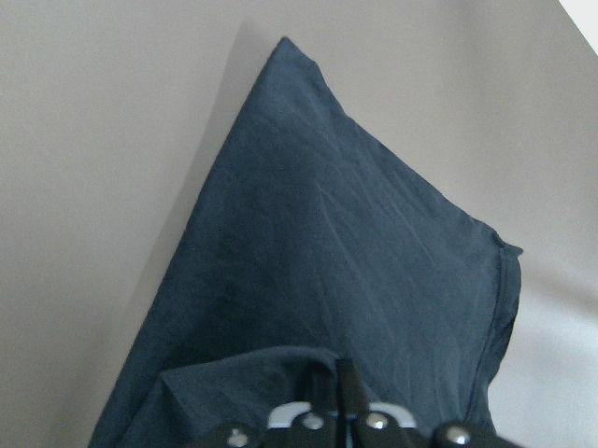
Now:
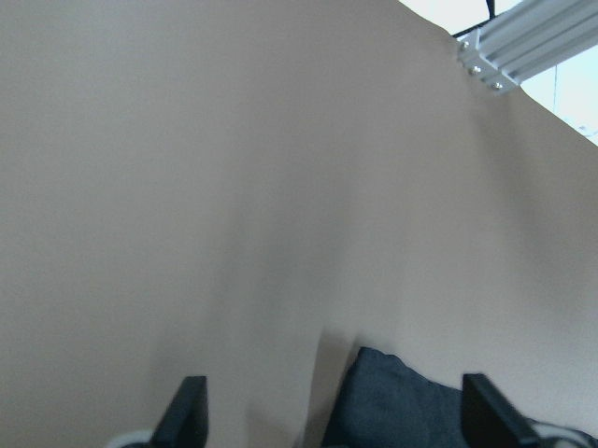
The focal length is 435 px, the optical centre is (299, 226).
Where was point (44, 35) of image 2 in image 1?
out of view
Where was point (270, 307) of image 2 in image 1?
out of view
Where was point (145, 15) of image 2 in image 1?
out of view
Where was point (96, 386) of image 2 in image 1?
out of view
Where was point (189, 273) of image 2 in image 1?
out of view
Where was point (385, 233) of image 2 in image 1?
out of view
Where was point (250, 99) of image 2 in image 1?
out of view
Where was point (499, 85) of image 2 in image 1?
out of view
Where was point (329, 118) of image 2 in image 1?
out of view
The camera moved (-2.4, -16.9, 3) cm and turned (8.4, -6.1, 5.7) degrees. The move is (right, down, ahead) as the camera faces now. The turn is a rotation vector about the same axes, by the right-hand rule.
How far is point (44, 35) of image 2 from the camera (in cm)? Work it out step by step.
In image 1: out of view, so can't triangulate
Estimated depth ≈ 24.6 cm
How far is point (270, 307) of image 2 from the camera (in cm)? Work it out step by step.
In image 1: out of view, so can't triangulate
Estimated depth ≈ 27.6 cm
